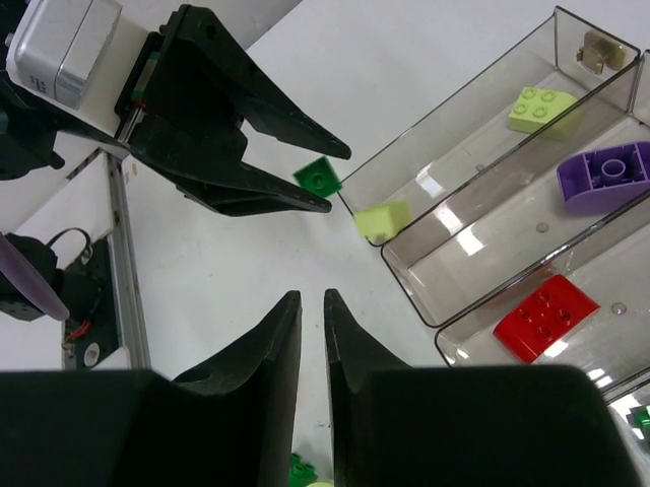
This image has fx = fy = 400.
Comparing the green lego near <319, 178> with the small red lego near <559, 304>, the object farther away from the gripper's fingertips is the small red lego.
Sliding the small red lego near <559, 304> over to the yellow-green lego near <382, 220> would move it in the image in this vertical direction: up.
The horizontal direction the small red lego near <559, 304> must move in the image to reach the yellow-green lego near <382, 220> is left.
